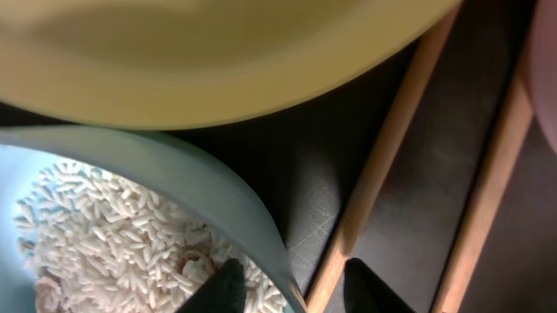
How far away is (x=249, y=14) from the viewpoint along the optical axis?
0.265 ft

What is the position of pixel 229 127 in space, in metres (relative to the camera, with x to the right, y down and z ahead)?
(-0.015, -0.009, 0.095)

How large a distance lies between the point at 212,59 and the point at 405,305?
0.073m

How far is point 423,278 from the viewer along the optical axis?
111 millimetres

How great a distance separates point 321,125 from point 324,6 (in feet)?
0.105

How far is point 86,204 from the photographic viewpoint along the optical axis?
97 millimetres

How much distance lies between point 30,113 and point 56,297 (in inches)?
2.44

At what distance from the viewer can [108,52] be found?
0.081m

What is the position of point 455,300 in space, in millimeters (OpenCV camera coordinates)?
(65, 53, 111)

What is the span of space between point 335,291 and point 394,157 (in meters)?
0.055

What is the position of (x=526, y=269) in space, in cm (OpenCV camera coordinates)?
(9.0, 4.1, 10.8)

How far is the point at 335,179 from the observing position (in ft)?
0.326

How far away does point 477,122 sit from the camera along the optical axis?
0.295 feet

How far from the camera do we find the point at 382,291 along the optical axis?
0.069 meters

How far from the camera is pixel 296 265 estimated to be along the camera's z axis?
11.2 centimetres

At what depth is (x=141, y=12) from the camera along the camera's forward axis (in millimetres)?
82

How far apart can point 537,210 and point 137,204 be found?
128 millimetres
